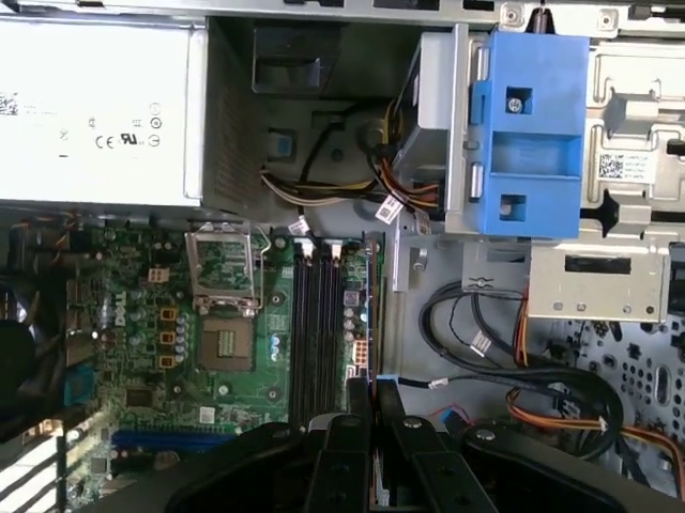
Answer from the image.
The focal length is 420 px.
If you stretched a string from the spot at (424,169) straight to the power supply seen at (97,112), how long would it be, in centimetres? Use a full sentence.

The distance from the spot at (424,169) to the power supply seen at (97,112) is 18.4 cm.

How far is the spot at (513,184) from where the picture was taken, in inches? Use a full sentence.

The camera is separated from the spot at (513,184) by 6.7 in.

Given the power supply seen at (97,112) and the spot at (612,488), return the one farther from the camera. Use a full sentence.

Of the power supply seen at (97,112) and the spot at (612,488), the one sitting further away is the power supply seen at (97,112).

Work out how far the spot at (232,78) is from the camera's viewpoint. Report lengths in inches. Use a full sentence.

The spot at (232,78) is at a depth of 8.7 in.

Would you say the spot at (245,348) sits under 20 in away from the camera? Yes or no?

yes

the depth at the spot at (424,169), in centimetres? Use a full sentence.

Along the camera's viewing axis, the spot at (424,169) is 27.4 cm out.

